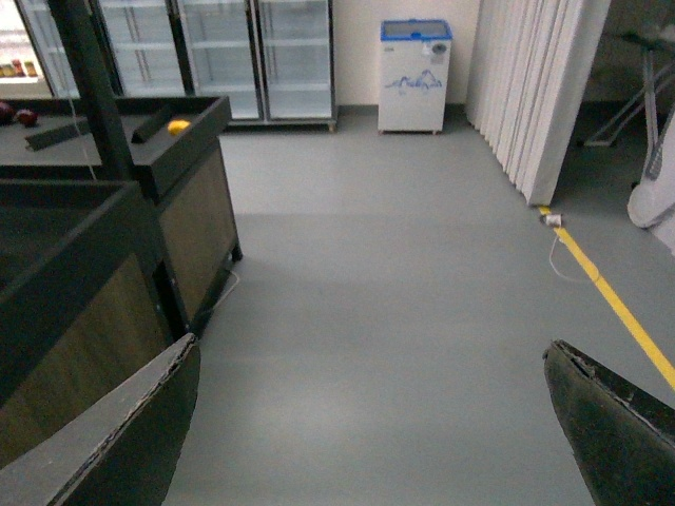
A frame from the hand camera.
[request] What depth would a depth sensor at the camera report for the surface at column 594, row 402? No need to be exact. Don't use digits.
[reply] eight centimetres
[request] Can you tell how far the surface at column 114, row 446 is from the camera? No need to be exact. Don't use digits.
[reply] seven centimetres
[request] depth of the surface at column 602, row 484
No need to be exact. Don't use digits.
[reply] eight centimetres
